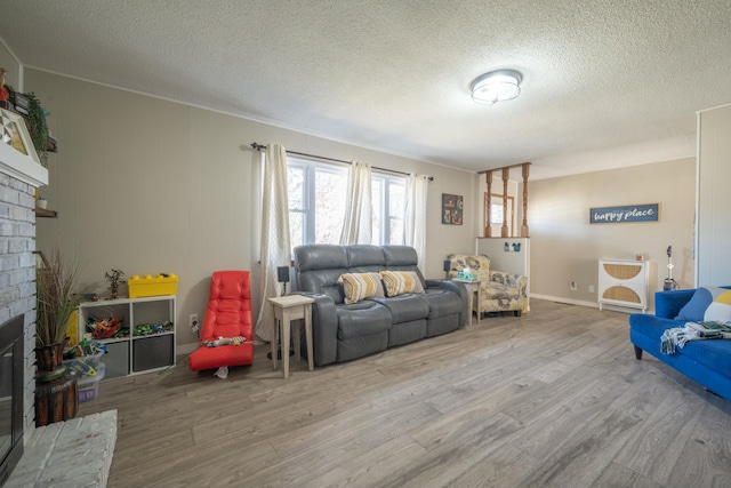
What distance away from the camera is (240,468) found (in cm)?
150

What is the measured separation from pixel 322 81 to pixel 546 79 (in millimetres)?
1886

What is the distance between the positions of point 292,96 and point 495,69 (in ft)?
5.89

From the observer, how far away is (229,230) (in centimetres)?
322

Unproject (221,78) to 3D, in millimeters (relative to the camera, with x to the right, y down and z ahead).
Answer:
(-1235, -1416, 2512)

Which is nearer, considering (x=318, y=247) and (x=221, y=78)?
(x=221, y=78)

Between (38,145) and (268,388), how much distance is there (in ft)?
7.32

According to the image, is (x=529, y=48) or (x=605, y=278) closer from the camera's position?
(x=529, y=48)

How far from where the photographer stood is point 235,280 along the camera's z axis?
10.1 ft

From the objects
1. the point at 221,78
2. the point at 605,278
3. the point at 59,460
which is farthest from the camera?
the point at 605,278

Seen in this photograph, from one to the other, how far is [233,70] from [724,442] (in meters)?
4.14

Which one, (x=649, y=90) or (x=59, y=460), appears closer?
(x=59, y=460)

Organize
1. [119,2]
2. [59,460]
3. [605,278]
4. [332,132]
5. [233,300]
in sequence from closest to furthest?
[59,460], [119,2], [233,300], [332,132], [605,278]

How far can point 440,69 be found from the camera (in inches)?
92.0

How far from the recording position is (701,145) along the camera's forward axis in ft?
9.79

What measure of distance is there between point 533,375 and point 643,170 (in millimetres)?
4632

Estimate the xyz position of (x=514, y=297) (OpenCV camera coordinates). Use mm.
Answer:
(2304, 830, 4543)

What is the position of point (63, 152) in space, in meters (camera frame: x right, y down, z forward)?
(-2.52, -0.76, 2.45)

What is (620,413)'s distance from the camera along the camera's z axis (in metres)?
2.01

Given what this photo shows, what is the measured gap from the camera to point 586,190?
553 cm

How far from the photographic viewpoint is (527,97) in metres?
2.78

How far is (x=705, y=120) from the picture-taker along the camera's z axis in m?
2.95

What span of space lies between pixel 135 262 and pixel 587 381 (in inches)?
163
